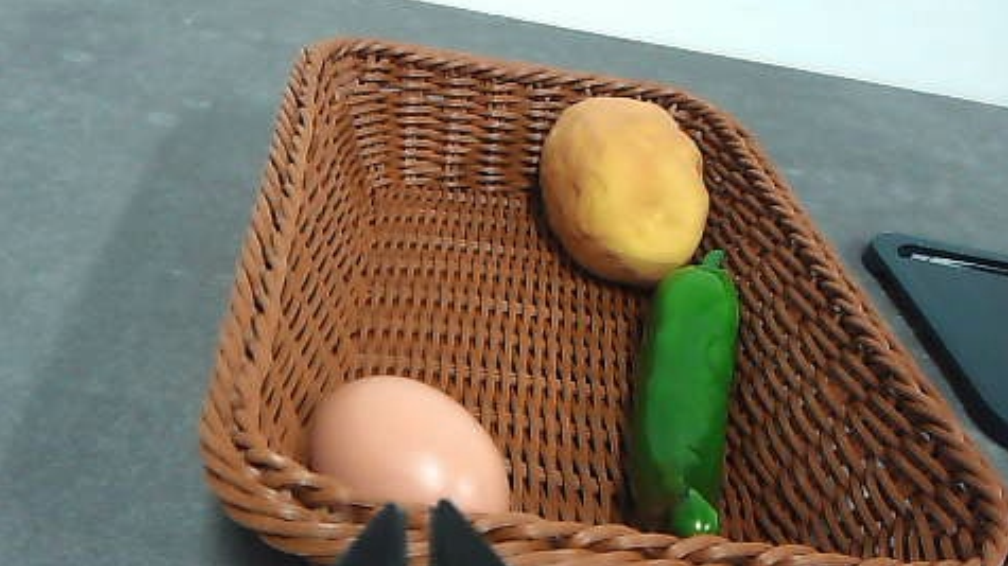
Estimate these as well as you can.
Would the pale egg at 408,446 have to shift right in the image to move horizontally toward the green pepper at 684,391?

Yes.

If the green pepper at 684,391 must end up exactly halfway across the photo, which way does it travel, right or left?

Left.

Placing cropped thumbnails of the pale egg at 408,446 and the orange-yellow round fruit at 627,185 side by side in their original left-to-right order, which would be at the right end, the orange-yellow round fruit at 627,185 or the pale egg at 408,446?

The orange-yellow round fruit.

With the gripper at the image centre, which of its sides is more likely to bump the black tray at 998,331, right or left?

Right.

